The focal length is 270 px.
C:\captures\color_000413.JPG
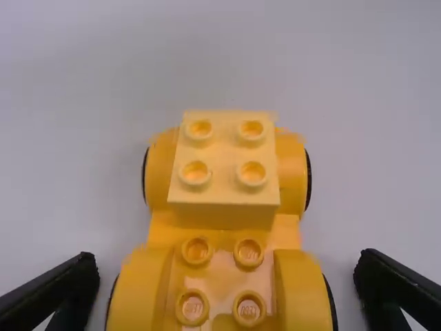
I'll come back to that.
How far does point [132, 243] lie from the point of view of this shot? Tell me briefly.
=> It's 109 mm away.
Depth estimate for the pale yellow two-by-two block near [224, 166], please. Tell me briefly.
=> That's 83 mm.
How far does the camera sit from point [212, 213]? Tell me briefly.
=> Looks like 82 mm.
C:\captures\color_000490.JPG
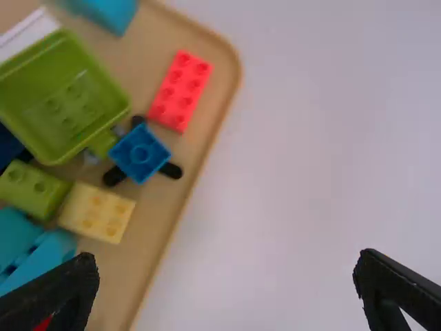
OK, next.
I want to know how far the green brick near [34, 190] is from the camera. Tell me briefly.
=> Somewhere near 167 mm.
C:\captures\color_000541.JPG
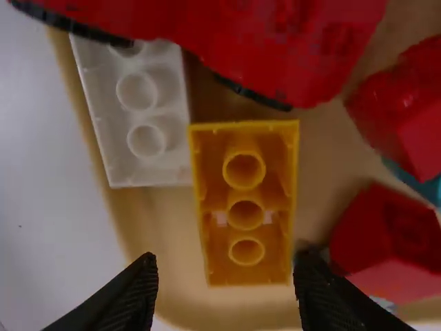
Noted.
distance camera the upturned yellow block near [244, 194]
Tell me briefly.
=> 89 mm.
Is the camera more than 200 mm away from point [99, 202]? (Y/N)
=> N
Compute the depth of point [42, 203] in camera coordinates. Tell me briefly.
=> Close to 120 mm.
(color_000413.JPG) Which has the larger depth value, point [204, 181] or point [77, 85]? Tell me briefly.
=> Farther: point [77, 85]
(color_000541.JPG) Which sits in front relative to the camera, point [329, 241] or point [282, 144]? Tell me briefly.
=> I'd say point [282, 144].
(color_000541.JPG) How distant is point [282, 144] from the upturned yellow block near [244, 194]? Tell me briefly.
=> The distance is about 20 mm.
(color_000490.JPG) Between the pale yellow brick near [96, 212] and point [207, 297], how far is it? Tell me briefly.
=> Estimated: 113 mm.
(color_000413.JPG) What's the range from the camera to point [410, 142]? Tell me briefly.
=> It's 138 mm away.
